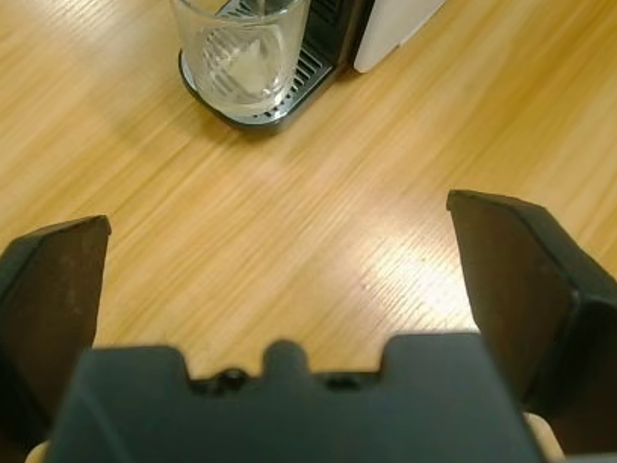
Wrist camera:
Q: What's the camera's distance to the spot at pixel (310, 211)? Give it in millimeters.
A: roughly 292 millimeters
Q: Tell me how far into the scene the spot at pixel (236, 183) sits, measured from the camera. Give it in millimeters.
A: roughly 291 millimeters
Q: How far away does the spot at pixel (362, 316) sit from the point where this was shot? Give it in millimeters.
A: roughly 277 millimeters
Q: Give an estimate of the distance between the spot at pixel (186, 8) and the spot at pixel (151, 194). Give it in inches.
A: roughly 4.7 inches
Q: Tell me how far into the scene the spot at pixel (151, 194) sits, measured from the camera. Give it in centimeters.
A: roughly 28.1 centimeters
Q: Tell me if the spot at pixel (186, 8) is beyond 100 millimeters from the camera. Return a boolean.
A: true
